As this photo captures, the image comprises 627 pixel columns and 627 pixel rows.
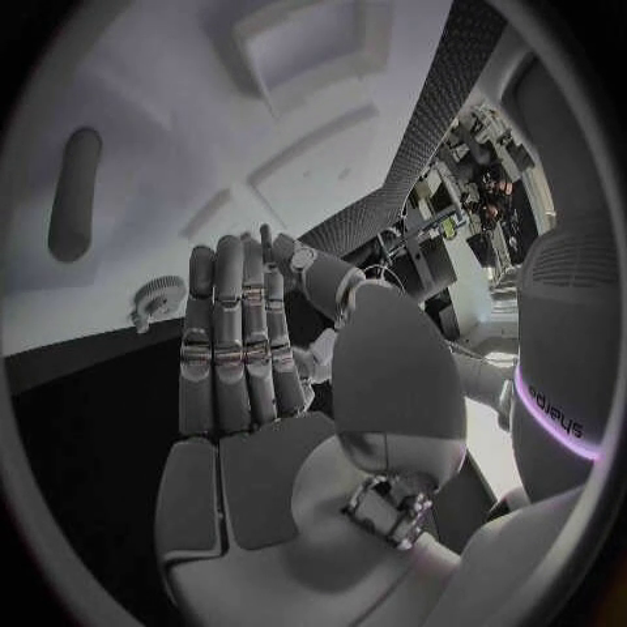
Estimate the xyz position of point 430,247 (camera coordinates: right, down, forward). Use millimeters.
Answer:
(955, -415, 1162)

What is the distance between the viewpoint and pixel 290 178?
0.135 meters

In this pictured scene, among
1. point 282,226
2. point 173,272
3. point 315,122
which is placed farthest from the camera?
point 282,226

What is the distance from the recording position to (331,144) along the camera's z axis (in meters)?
0.117

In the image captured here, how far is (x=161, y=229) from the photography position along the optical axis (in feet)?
0.317

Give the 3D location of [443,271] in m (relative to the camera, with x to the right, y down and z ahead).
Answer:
(1.041, -0.262, 1.120)

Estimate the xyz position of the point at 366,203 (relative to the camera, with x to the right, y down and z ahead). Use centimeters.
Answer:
(10.6, -16.4, 29.4)

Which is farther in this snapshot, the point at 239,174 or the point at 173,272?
the point at 173,272

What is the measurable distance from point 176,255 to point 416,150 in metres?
0.320

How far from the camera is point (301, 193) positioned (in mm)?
164

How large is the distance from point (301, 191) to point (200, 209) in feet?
0.317

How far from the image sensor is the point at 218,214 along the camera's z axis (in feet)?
0.421

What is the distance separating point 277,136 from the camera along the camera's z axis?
9.3cm

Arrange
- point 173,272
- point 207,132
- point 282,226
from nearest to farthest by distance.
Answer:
point 207,132
point 173,272
point 282,226

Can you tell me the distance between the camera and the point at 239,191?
0.120 m

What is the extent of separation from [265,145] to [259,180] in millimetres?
28

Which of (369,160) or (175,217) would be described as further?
(369,160)

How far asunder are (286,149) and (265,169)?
0.065 feet

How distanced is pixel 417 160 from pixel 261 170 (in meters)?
0.261

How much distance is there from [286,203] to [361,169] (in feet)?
0.306

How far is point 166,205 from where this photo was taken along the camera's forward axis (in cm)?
8.5

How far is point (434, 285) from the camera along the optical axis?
114.3 centimetres

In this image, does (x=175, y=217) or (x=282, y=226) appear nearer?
(x=175, y=217)
